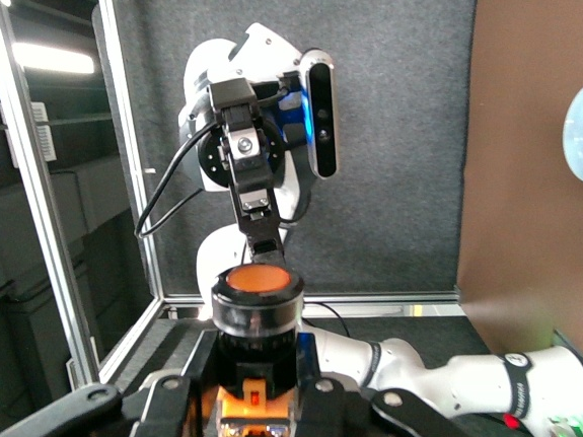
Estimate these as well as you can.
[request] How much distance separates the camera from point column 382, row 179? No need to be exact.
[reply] 5 feet
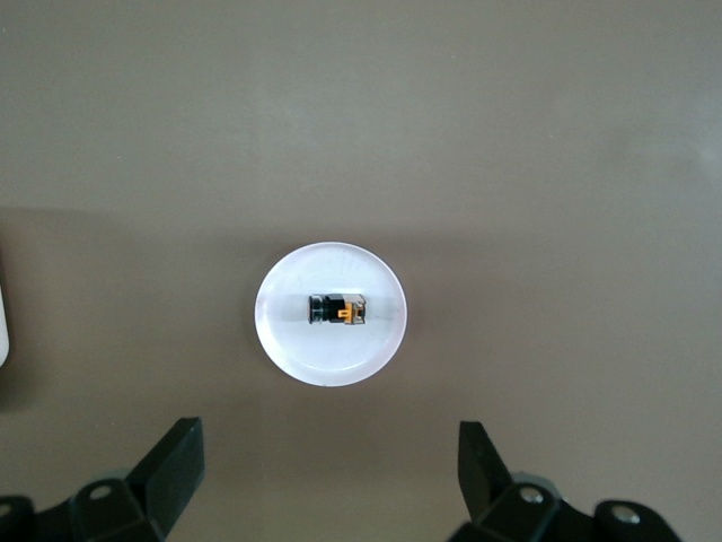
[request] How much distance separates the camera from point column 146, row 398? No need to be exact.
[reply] 2 feet
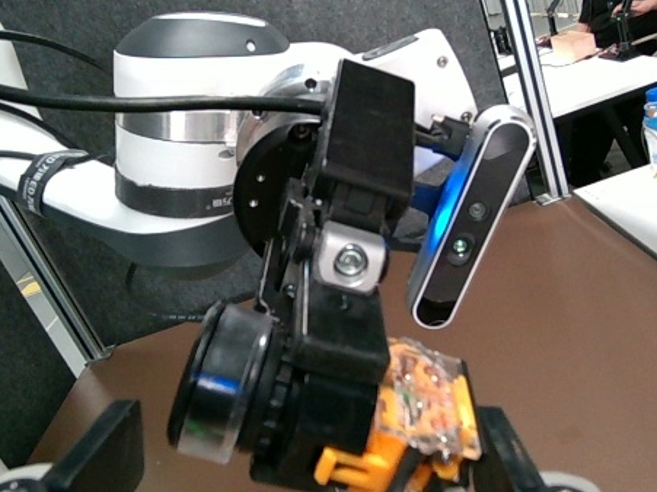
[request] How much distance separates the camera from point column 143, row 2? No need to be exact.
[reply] 4 feet
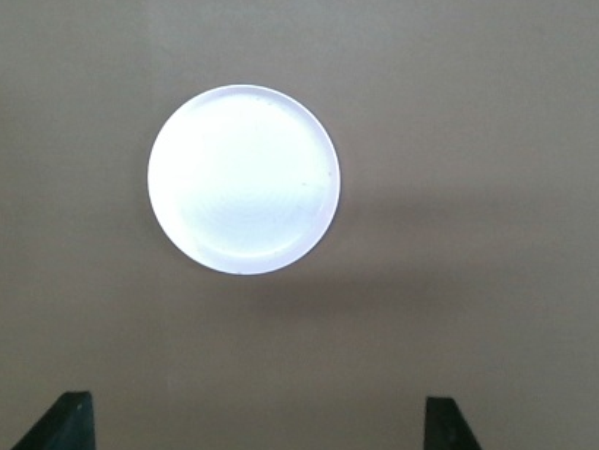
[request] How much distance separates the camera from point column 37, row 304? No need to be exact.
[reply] 2 feet
